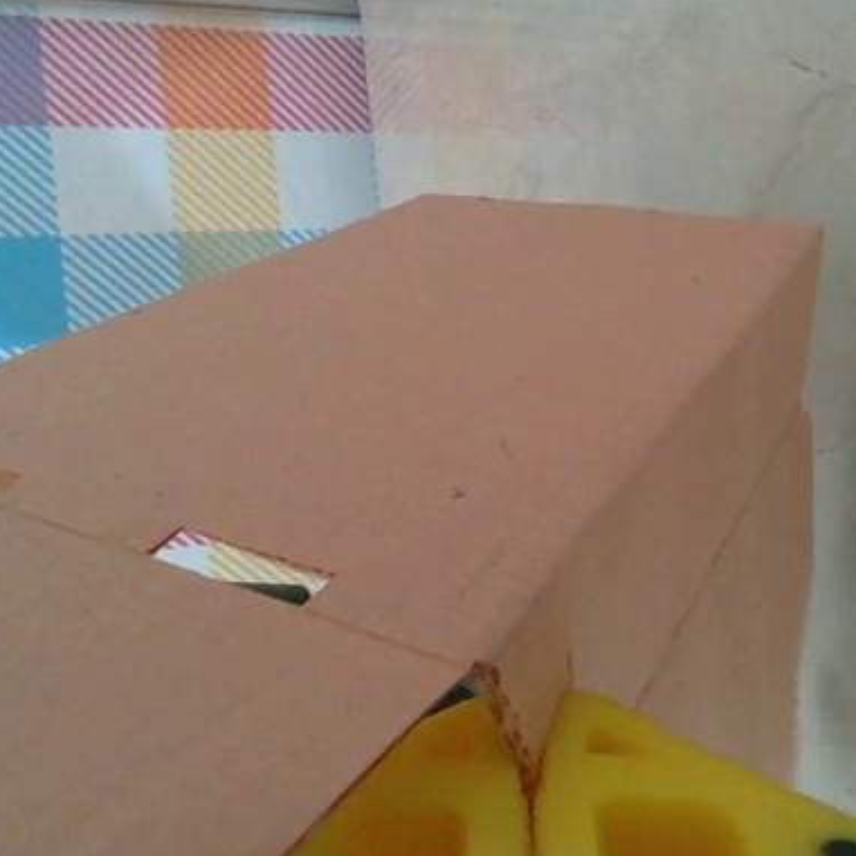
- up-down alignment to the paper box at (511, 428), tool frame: 2.3 cm up
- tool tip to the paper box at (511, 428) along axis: 2.8 cm
